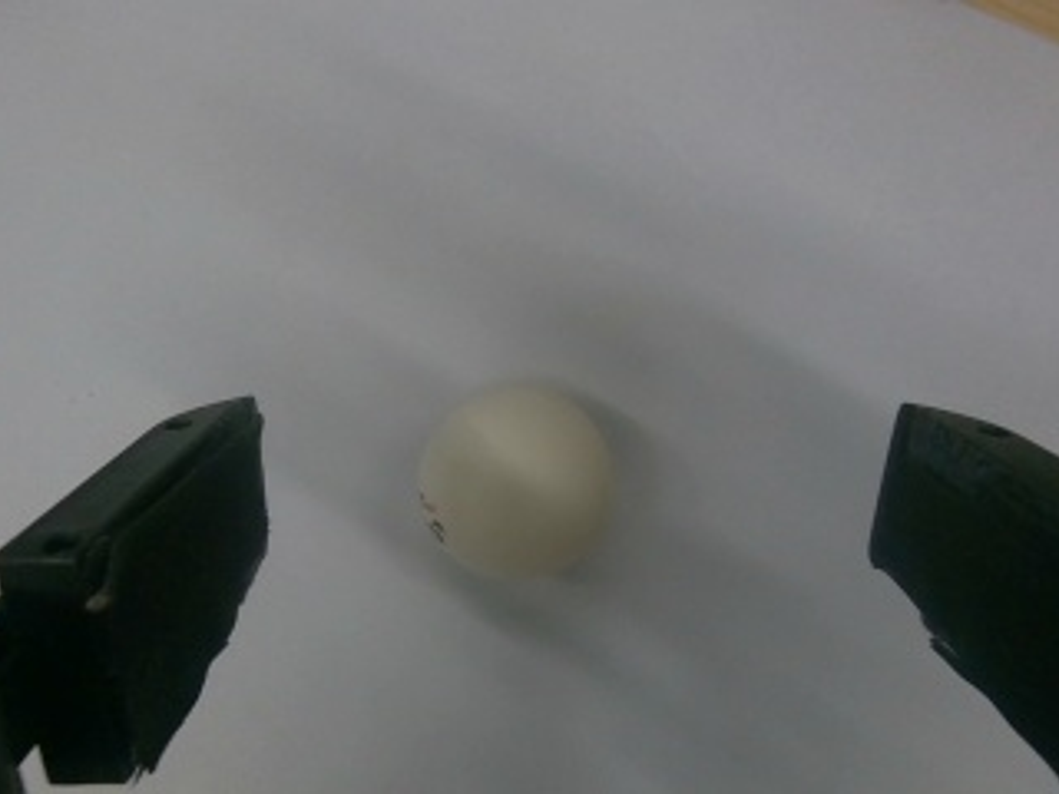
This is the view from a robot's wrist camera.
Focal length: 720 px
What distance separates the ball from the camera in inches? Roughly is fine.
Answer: ~5 inches
